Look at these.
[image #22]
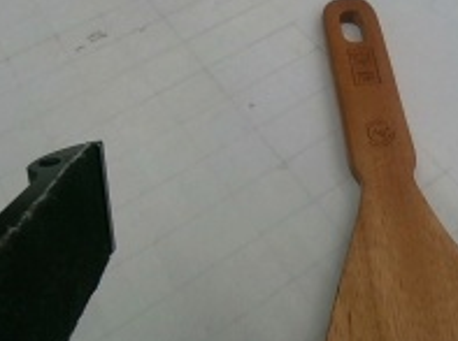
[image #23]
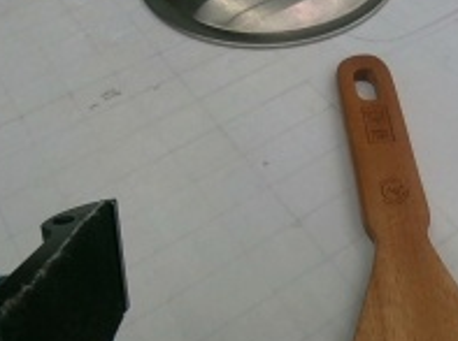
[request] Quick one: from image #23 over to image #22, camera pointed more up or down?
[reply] down
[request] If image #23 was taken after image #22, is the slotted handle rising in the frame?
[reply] no
